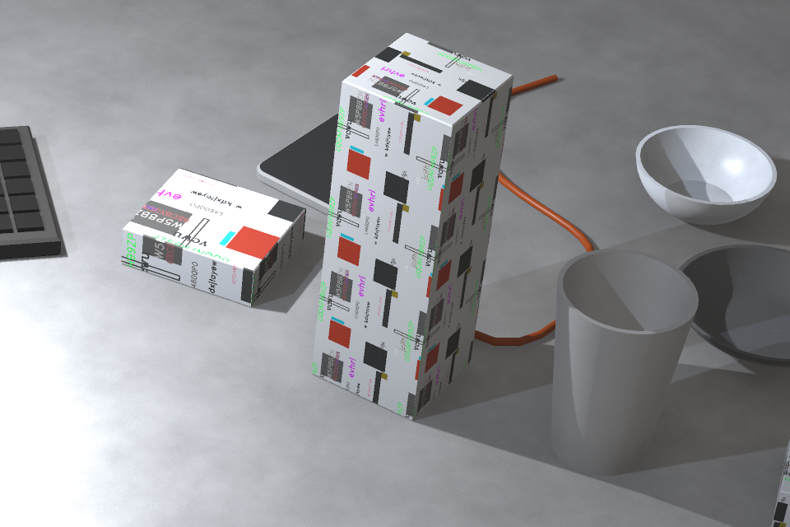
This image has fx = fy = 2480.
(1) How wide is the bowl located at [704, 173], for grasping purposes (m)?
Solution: roughly 0.09 m
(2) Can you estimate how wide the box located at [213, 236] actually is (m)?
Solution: roughly 0.10 m
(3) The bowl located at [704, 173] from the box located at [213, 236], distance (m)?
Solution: roughly 0.36 m
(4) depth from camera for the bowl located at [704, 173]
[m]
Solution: roughly 1.68 m
